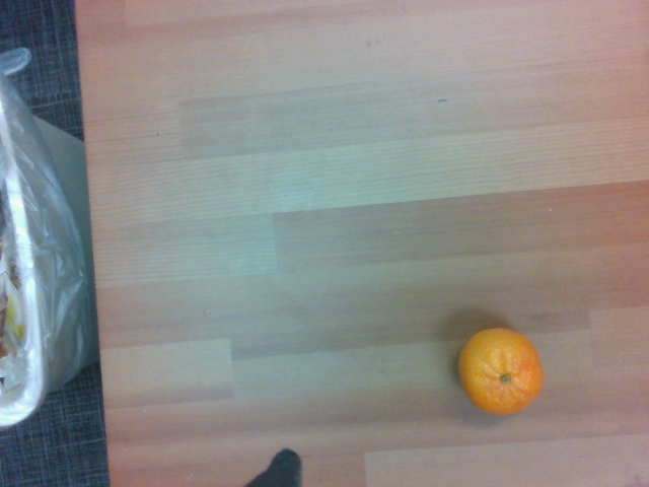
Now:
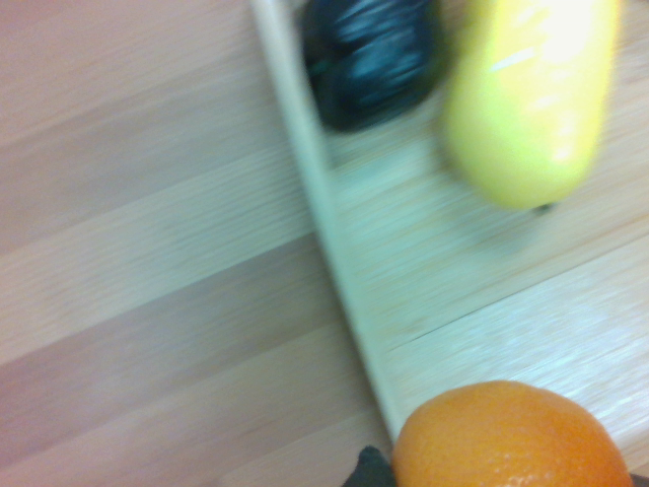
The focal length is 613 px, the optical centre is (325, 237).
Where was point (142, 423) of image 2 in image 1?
[571, 254]
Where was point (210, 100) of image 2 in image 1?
out of view
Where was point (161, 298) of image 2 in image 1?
[607, 181]
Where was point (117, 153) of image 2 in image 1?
[611, 82]
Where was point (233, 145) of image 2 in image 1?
out of view
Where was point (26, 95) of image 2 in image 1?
[568, 31]
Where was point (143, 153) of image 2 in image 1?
[627, 86]
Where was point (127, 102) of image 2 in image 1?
[627, 52]
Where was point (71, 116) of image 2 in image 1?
[591, 51]
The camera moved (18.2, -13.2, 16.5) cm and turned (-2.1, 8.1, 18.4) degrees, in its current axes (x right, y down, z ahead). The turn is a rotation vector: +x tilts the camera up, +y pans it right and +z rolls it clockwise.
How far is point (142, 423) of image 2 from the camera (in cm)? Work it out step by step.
Same point in image 1: (571, 254)
Lens distortion: small
With the camera's turn undone = (571, 254) rotated by (2.1, -8.1, -18.4) degrees = (467, 170)
Parallax in x = 467 - 142 = 325 px
Pixels from centre = 467 - 325 = 142 px
Depth = (focal length × move right - pixels from centre × move ahead) / parallax = (613 × 18.2 - 142 × 16.5) / 325 = (11156.6 - 2343) / 325 = 8813.6 / 325 = 27.1 cm
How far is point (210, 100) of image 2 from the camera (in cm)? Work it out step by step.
Same point in image 1: out of view, so can't triangulate
Depth ≈ 28.2 cm
